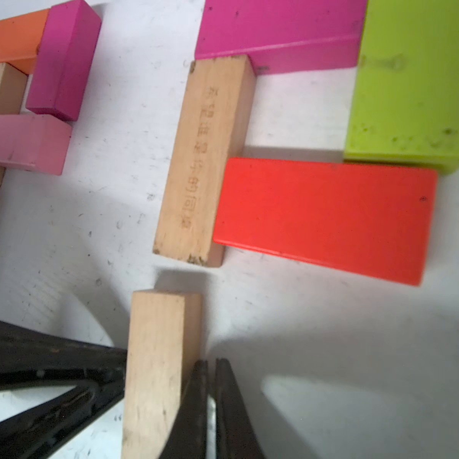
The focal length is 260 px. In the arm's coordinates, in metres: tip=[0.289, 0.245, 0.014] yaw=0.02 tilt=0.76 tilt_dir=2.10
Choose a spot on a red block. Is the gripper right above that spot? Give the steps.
Red block: pixel (322, 214)
Where the gripper would land: (212, 373)
Offset right in the image ≈ 0.041 m
Offset up in the image ≈ 0.050 m
Image right, in the arm's axes = (cos(yaw), sin(yaw)) = (cos(0.02), sin(0.02)) = (1.000, 0.020)
Image up, in the arm's axes = (-sin(yaw), cos(yaw)) = (-0.020, 1.000)
Move = offset right · image right + offset up · image up = 0.041 · (1.000, 0.020) + 0.050 · (-0.020, 1.000) = (0.040, 0.051) m
New position = tip + move = (0.289, 0.245) + (0.040, 0.051) = (0.329, 0.296) m
Distance to move = √(0.040² + 0.051²) = 0.065 m
Lined up (within 0.02 m)? 0.065 ≥ 0.02, so no
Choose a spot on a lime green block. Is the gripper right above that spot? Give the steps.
Lime green block: pixel (414, 79)
Where the gripper would land: (212, 373)
Offset right in the image ≈ 0.068 m
Offset up in the image ≈ 0.085 m
Image right, in the arm's axes = (cos(yaw), sin(yaw)) = (cos(0.02), sin(0.02)) = (1.000, 0.020)
Image up, in the arm's axes = (-sin(yaw), cos(yaw)) = (-0.020, 1.000)
Move = offset right · image right + offset up · image up = 0.068 · (1.000, 0.020) + 0.085 · (-0.020, 1.000) = (0.066, 0.086) m
New position = tip + move = (0.289, 0.245) + (0.066, 0.086) = (0.355, 0.331) m
Distance to move = √(0.066² + 0.086²) = 0.108 m
Lined up (within 0.02 m)? 0.108 ≥ 0.02, so no
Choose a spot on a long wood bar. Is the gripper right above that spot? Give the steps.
Long wood bar: pixel (203, 159)
Where the gripper would land: (212, 373)
Offset right in the image ≈ 0.000 m
Offset up in the image ≈ 0.074 m
Image right, in the arm's axes = (cos(yaw), sin(yaw)) = (cos(0.02), sin(0.02)) = (1.000, 0.020)
Image up, in the arm's axes = (-sin(yaw), cos(yaw)) = (-0.020, 1.000)
Move = offset right · image right + offset up · image up = 0.000 · (1.000, 0.020) + 0.074 · (-0.020, 1.000) = (-0.001, 0.074) m
New position = tip + move = (0.289, 0.245) + (-0.001, 0.074) = (0.288, 0.319) m
Distance to move = √((-0.001)² + 0.074²) = 0.074 m
Lined up (within 0.02 m)? 0.074 ≥ 0.02, so no
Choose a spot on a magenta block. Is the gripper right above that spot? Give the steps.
Magenta block: pixel (279, 28)
Where the gripper would land: (212, 373)
Offset right in the image ≈ 0.031 m
Offset up in the image ≈ 0.114 m
Image right, in the arm's axes = (cos(yaw), sin(yaw)) = (cos(0.02), sin(0.02)) = (1.000, 0.020)
Image up, in the arm's axes = (-sin(yaw), cos(yaw)) = (-0.020, 1.000)
Move = offset right · image right + offset up · image up = 0.031 · (1.000, 0.020) + 0.114 · (-0.020, 1.000) = (0.029, 0.115) m
New position = tip + move = (0.289, 0.245) + (0.029, 0.115) = (0.318, 0.360) m
Distance to move = √(0.029² + 0.115²) = 0.119 m
Lined up (within 0.02 m)? 0.119 ≥ 0.02, so no
